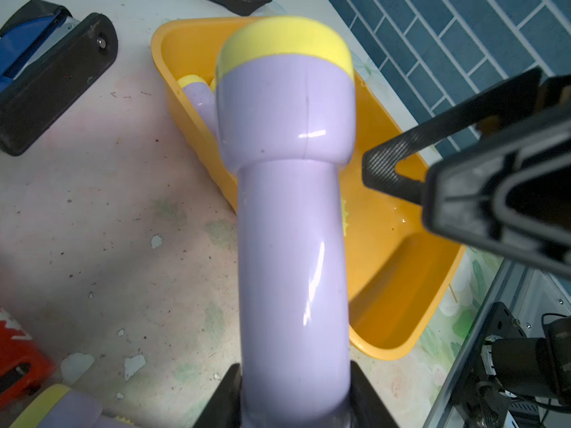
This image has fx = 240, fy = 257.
Query: Are the camera and the spot at pixel (89,117) less than 100 mm apart? Write 1 for yes and 0 for no.
Result: 0
Query: I need the actual distance from the flashlight located at (292,223) to the spot at pixel (403,104), not the on-screen one. In mm, please. A rough figure will do. Use a full sentence.
Result: The direct distance between the flashlight located at (292,223) and the spot at pixel (403,104) works out to 639 mm.
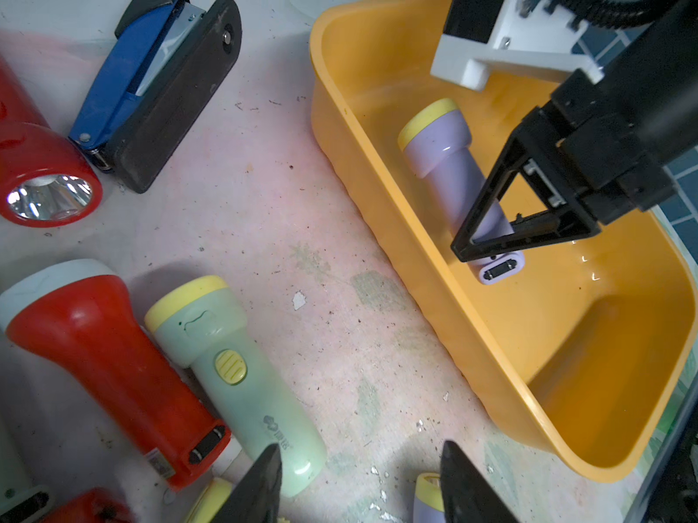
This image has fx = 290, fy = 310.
Query: Are the camera and the pale green flashlight located at (241,385) less than 70 mm apart? Write 1 for yes and 0 for no.
Result: 0
Query: I need the actual distance from the spot at pixel (591,223) to the spot at pixel (694,353), not the on-screen one. In mm, please. A rough figure will do. Use a full sentence.
Result: The direct distance between the spot at pixel (591,223) and the spot at pixel (694,353) works out to 402 mm.
